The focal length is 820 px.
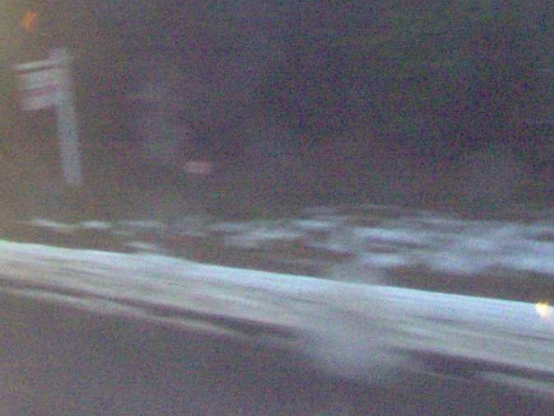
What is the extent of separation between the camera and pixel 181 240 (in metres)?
9.60

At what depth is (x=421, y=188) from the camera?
8.66 m

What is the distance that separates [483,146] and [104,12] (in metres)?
6.12

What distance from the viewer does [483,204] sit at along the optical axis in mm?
8136

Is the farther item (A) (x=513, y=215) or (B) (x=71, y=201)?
(B) (x=71, y=201)

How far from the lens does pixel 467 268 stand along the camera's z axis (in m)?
7.44

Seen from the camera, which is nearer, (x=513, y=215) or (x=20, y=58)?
(x=513, y=215)

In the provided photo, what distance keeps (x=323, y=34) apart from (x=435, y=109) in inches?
61.5

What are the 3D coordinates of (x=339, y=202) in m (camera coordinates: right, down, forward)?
(0.67, -0.07, 9.19)

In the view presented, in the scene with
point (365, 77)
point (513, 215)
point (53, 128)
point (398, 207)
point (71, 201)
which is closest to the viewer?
point (513, 215)

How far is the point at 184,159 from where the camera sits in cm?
1132

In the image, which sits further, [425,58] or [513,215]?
[425,58]

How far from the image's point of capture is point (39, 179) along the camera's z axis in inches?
503

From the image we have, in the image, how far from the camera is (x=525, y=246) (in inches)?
290

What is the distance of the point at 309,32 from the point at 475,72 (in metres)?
1.98

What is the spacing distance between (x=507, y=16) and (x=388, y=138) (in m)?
1.91

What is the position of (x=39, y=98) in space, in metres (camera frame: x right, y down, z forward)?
(-4.00, -1.77, 13.41)

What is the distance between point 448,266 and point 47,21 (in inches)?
304

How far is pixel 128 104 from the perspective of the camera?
11842 mm

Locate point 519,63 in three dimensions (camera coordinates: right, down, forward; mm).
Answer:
(2405, -1418, 8323)

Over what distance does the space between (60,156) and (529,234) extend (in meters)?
8.09

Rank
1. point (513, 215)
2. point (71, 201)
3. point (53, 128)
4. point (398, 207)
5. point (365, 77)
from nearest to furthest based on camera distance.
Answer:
point (513, 215) < point (398, 207) < point (365, 77) < point (71, 201) < point (53, 128)

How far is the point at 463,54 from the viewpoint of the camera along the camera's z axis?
27.7 ft
